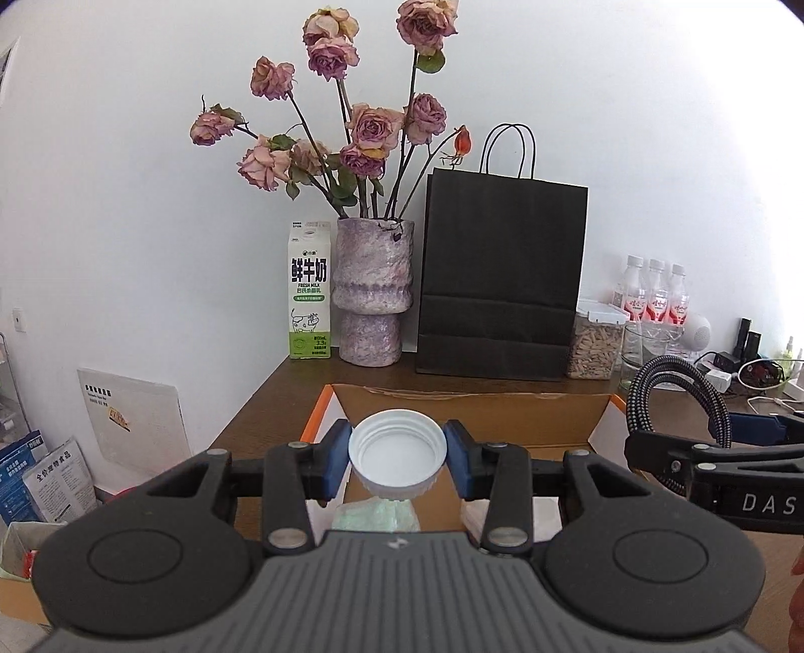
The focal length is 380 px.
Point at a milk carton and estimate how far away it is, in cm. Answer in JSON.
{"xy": [308, 245], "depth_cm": 59.3}
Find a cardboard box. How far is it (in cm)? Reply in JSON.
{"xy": [548, 425], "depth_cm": 40.4}
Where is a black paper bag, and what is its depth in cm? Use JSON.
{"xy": [503, 241], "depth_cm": 56.1}
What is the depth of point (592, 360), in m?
0.602
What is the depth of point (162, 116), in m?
0.611
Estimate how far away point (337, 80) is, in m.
0.403
